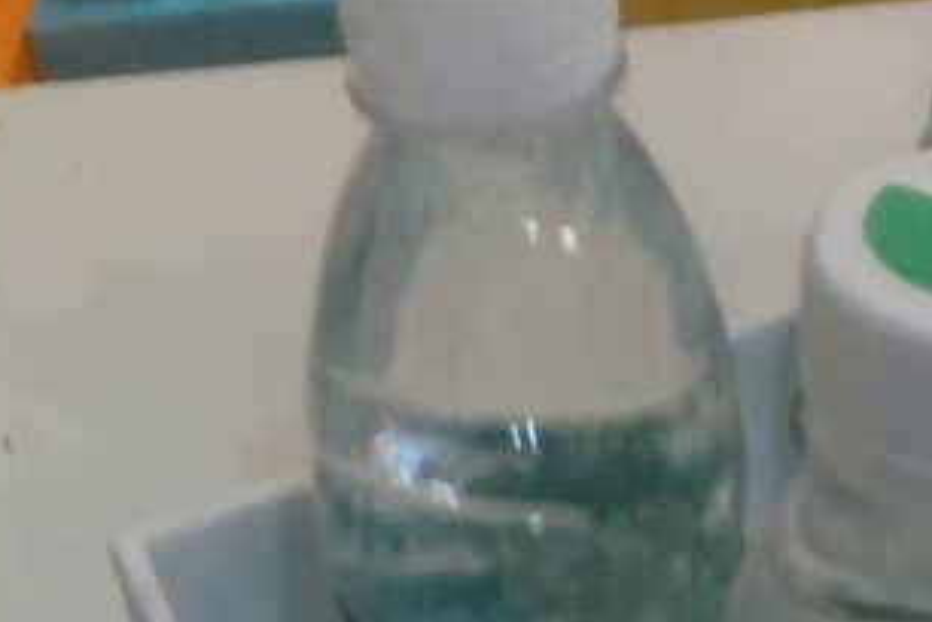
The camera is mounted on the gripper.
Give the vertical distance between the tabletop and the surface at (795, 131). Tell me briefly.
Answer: It's 0.0 cm up.
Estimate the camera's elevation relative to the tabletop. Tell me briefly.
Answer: It's 27.4 cm up.
